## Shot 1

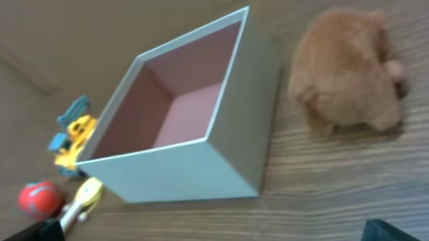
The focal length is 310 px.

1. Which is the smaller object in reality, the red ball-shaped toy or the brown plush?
The red ball-shaped toy.
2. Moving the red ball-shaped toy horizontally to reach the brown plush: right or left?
Right.
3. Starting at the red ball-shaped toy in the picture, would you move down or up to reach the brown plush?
Up.
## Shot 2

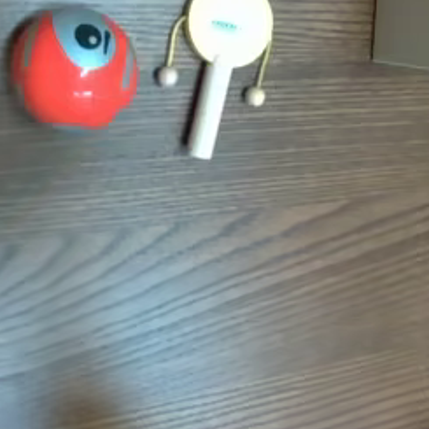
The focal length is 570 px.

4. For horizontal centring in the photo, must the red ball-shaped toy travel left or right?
Right.
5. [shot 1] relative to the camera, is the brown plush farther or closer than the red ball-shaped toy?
Closer.
